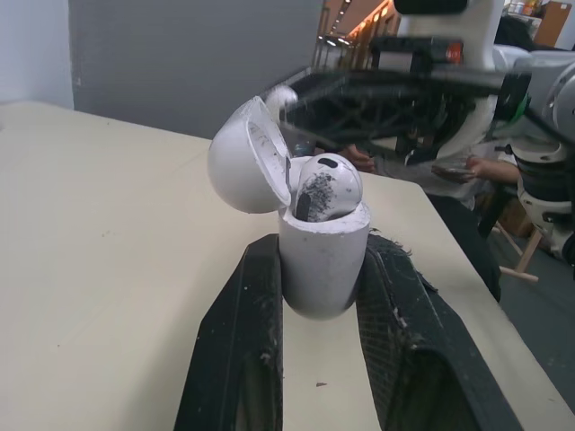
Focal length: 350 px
Checking the spot at pixel [555, 185] against the spot at pixel [405, 150], the farther from the camera turns out to be the spot at pixel [555, 185].
The camera sees the spot at pixel [398, 151] at a depth of 178 mm.
The spot at pixel [154, 405] and the spot at pixel [449, 45] sit about 224 mm from each other.
Measured from the camera, the closer of the spot at pixel [154, 405] and the spot at pixel [489, 92] is the spot at pixel [489, 92].
The z-distance from the camera to the spot at pixel [399, 131] is 165 mm.
distance from the spot at pixel [489, 92] to the spot at pixel [399, 131] is roughly 40 mm
Relative to the camera, the spot at pixel [449, 45] sits at a depth of 160 mm.
From the spot at pixel [398, 151] to the spot at pixel [555, 185] it is 190 mm.
